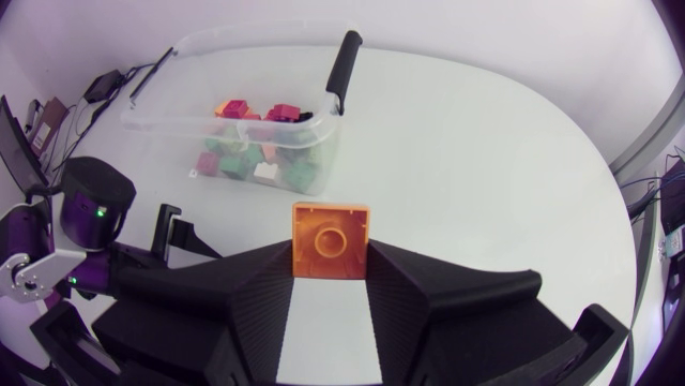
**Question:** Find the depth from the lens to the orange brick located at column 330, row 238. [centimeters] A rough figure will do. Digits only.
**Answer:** 10

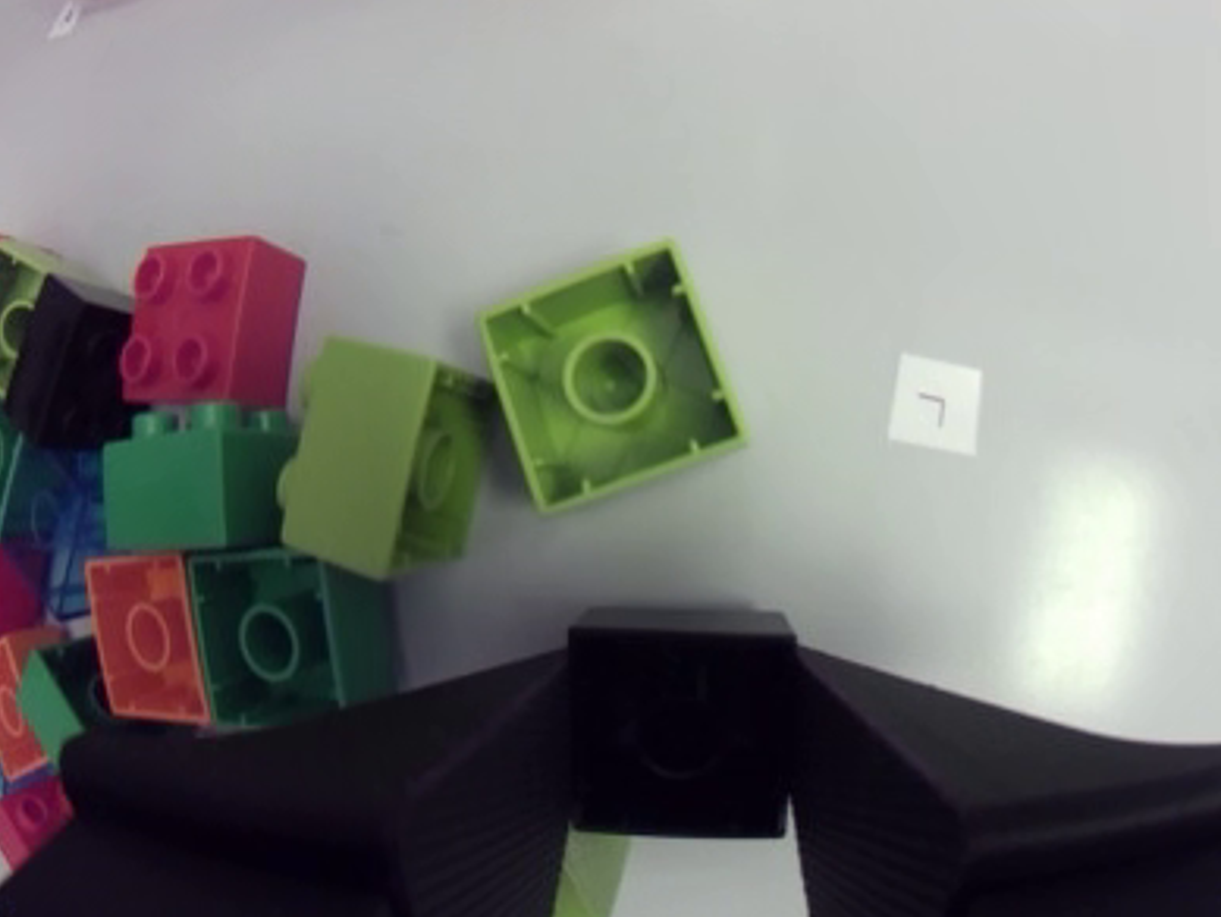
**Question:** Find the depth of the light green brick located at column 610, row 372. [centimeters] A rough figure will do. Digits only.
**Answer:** 10

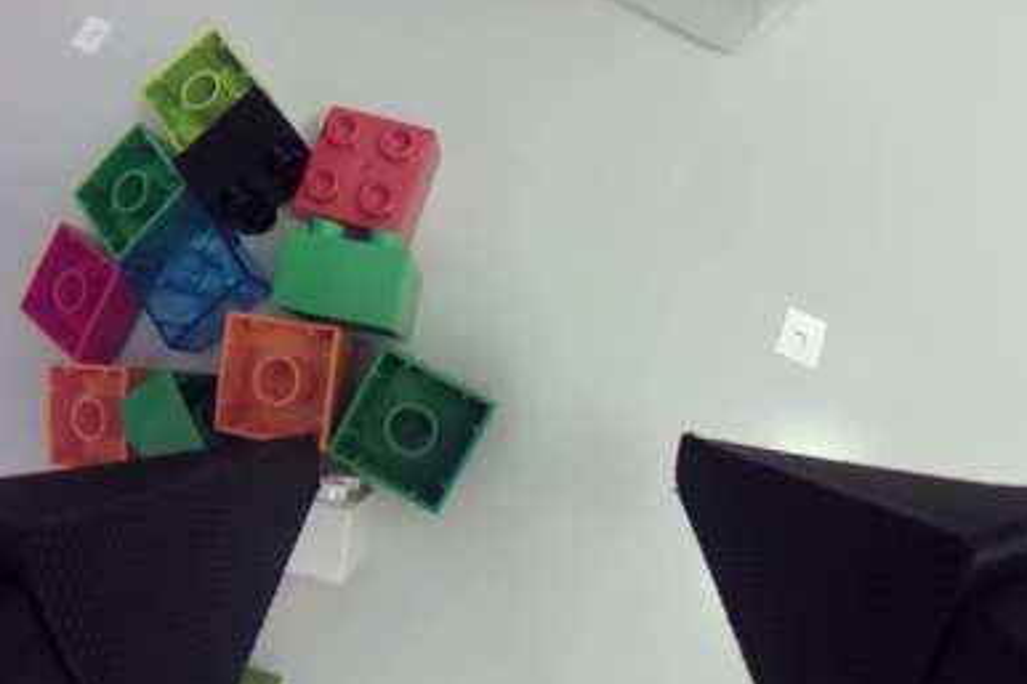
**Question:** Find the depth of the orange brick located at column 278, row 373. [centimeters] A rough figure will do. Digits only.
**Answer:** 15

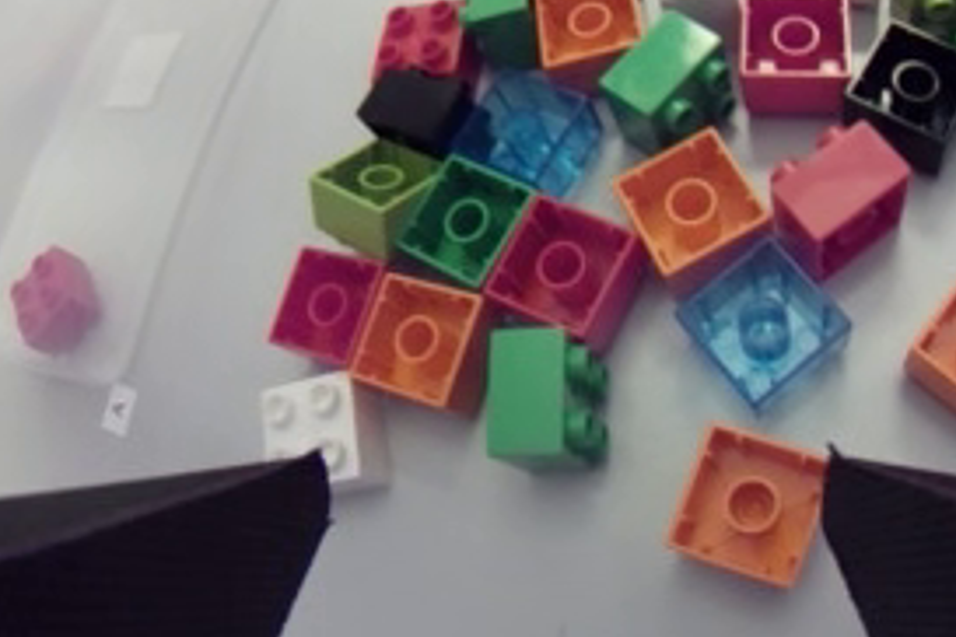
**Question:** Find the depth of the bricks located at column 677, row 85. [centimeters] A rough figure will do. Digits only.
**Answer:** 21

